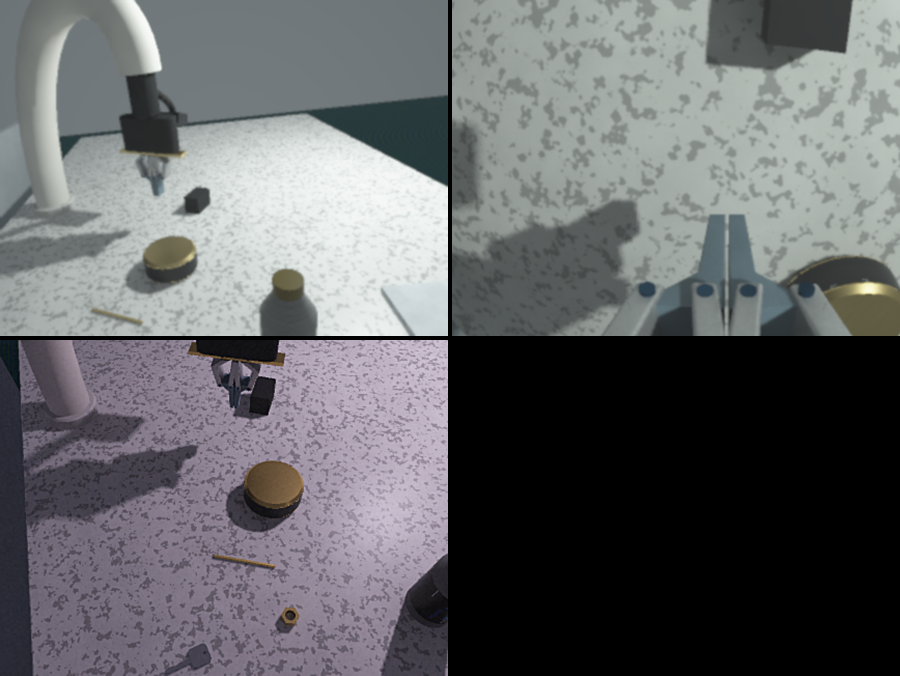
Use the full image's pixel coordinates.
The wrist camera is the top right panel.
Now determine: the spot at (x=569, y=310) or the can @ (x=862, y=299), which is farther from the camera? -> spot at (x=569, y=310)
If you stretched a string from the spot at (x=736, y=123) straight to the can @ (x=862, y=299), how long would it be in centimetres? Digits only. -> 12.5
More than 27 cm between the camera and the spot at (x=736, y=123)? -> no
